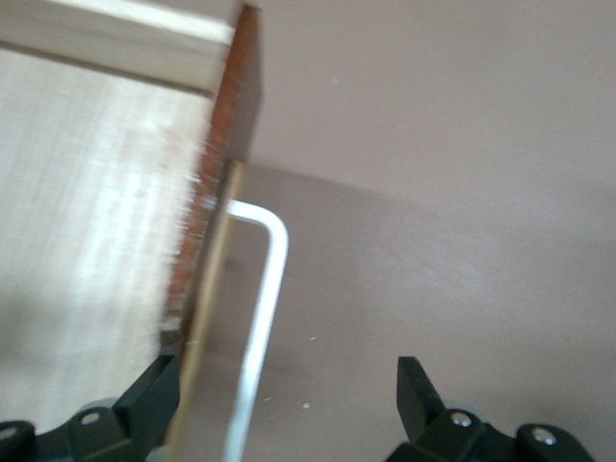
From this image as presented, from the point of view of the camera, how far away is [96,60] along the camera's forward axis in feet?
0.72

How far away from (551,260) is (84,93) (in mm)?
383

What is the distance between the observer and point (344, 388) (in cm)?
30.6

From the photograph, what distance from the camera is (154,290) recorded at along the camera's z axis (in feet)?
0.70

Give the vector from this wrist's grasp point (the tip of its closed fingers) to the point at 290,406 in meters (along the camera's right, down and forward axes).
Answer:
(-0.007, 0.078, 0.139)

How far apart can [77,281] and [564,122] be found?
0.42m

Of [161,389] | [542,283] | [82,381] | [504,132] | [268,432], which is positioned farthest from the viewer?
[504,132]

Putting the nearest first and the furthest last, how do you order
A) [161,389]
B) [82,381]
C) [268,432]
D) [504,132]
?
[161,389]
[82,381]
[268,432]
[504,132]

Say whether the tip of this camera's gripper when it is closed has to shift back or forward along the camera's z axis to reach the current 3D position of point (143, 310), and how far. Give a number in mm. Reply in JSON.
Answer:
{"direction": "forward", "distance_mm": 48}

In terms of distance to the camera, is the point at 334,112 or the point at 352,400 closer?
the point at 352,400

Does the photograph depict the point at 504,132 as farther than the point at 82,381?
Yes

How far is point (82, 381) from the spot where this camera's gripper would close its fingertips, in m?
0.12

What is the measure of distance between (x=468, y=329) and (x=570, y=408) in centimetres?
10.5

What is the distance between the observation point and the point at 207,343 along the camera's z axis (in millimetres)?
309

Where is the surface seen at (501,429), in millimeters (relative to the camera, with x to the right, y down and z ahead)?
(157, 160, 304)

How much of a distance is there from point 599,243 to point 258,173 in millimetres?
313

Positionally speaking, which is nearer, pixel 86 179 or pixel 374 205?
pixel 86 179

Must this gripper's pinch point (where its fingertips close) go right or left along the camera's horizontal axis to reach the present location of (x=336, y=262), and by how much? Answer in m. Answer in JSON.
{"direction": "right", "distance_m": 0.032}

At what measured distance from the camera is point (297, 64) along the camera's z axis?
1.156 feet

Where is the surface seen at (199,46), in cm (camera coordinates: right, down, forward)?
(-5.6, -9.4, 18.6)

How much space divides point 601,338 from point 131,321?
0.37 m

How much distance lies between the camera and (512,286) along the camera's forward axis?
1.064 ft

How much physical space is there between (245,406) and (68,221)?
19.2 centimetres

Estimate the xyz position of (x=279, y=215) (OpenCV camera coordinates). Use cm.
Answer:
(-2.8, -1.8, 32.8)

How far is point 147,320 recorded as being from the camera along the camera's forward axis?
21.2 cm

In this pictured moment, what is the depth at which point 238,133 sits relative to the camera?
185 millimetres

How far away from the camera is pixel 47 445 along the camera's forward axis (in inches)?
4.13
